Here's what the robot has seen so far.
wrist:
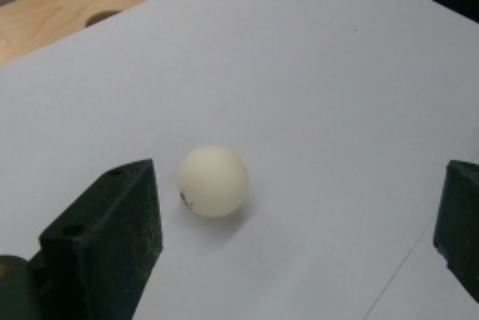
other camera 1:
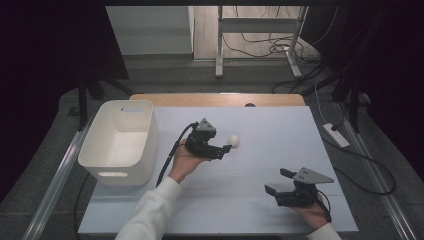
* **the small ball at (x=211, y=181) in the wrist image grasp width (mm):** 37
